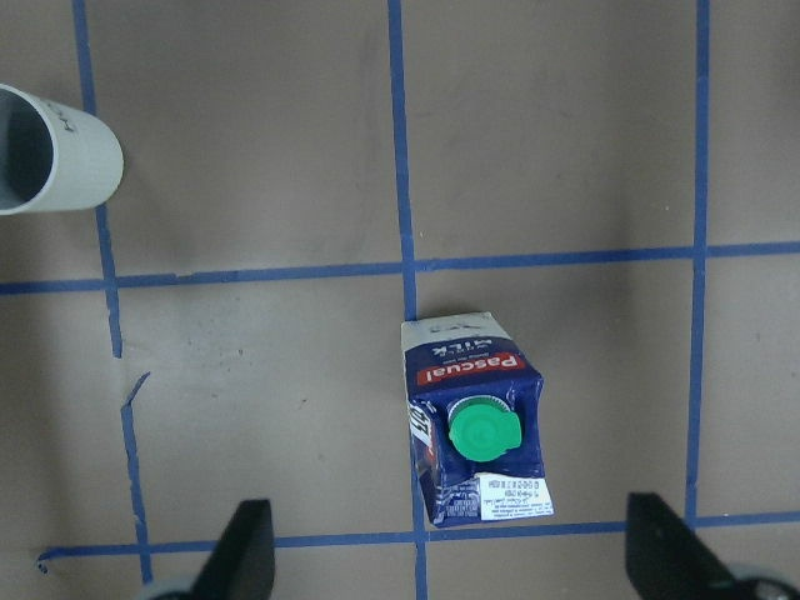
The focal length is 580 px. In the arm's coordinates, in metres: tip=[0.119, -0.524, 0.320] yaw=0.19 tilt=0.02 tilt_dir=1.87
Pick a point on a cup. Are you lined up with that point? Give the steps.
Cup: pixel (59, 153)
Where the gripper would land: (426, 383)
Gap right in the picture ≈ -0.230 m
Gap up in the picture ≈ 0.138 m
Picture right, in the arm's axes = (cos(yaw), sin(yaw)) = (cos(0.19), sin(0.19)) = (0.982, 0.189)
Picture up, in the arm's axes = (-sin(yaw), cos(yaw)) = (-0.189, 0.982)
Move = gap right * picture right + gap up * picture up = -0.230 * (0.982, 0.189) + 0.138 * (-0.189, 0.982) = (-0.252, 0.092) m
Target = tip + move = (0.119, -0.524) + (-0.252, 0.092) = (-0.133, -0.432) m
Length of the move = sqrt((-0.252)^2 + 0.092^2) = 0.268 m
Lined up (within 0.02 m)? 0.268 >= 0.02, so no
